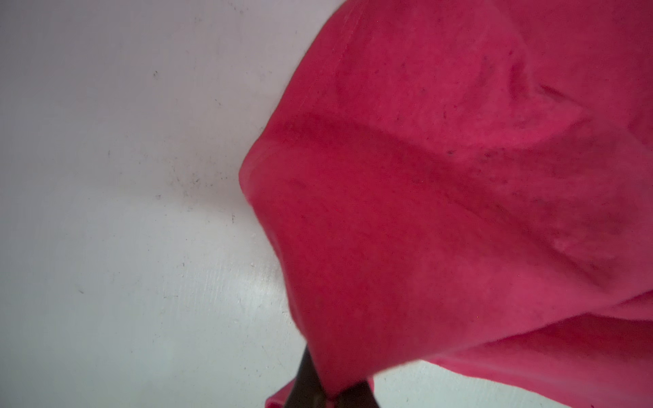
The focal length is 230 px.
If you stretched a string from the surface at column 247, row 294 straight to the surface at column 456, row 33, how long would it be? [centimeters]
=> 19.6
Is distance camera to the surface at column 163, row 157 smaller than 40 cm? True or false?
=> True
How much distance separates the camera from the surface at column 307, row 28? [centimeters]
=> 13.5
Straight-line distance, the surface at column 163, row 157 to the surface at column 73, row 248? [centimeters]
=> 8.5
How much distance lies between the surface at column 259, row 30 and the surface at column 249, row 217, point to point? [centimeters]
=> 10.6
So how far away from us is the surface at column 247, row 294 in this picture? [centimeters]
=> 15.7
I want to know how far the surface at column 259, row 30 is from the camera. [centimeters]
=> 13.5
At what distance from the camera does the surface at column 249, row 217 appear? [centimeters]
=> 15.0
